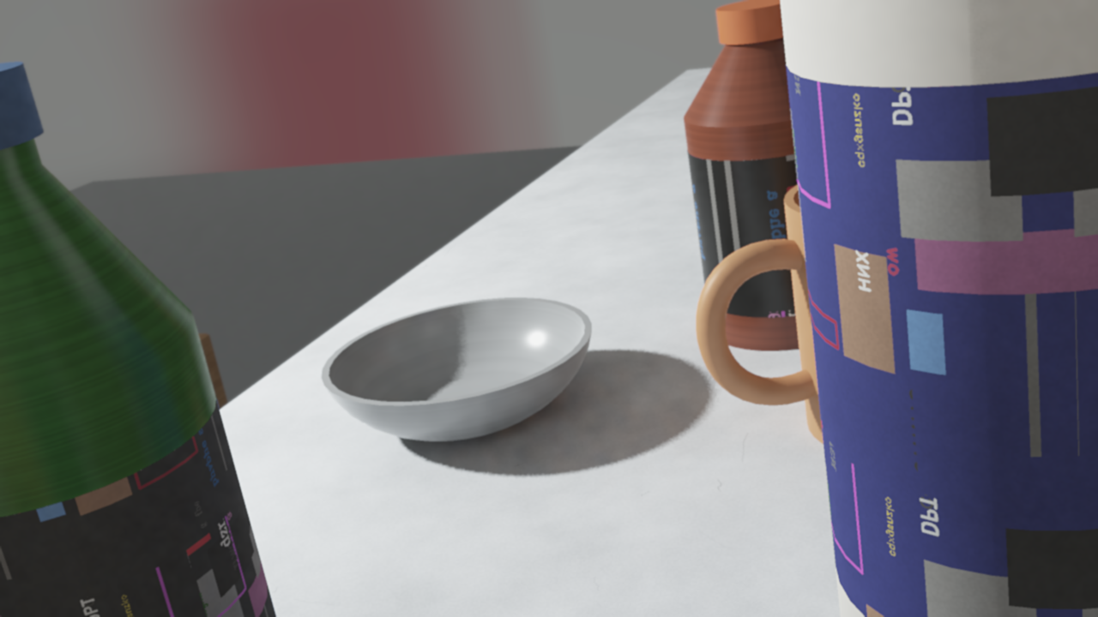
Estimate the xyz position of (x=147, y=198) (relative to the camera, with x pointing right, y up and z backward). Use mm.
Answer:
(-1831, 502, -5621)

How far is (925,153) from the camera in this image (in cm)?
20.9

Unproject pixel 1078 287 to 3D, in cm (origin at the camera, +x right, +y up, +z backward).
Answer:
(8.9, 0.4, -20.6)

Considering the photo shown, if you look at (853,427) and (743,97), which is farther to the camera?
(743,97)

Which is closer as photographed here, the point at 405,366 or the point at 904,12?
the point at 904,12

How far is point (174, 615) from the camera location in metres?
0.235

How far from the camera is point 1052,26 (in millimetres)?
193

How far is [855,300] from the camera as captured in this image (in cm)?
23.2

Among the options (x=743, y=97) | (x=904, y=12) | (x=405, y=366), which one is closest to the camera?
(x=904, y=12)

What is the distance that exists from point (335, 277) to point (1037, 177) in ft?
12.460

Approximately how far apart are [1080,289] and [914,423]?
4.0 centimetres

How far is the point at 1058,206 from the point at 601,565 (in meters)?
0.207

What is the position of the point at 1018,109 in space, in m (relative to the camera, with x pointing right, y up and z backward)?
(0.076, 0.032, -0.198)

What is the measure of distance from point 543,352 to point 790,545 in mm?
174

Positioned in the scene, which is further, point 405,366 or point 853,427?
point 405,366

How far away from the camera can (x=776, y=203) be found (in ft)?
1.588

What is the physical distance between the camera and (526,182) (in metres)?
4.707

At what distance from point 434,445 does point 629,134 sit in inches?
20.48

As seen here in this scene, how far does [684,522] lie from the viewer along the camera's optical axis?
15.34 inches

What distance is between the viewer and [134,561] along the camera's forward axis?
22.8cm

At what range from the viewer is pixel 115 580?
0.227 metres

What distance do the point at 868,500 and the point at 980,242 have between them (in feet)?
0.209

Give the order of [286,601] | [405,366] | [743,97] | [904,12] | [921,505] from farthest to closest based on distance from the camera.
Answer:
1. [405,366]
2. [743,97]
3. [286,601]
4. [921,505]
5. [904,12]
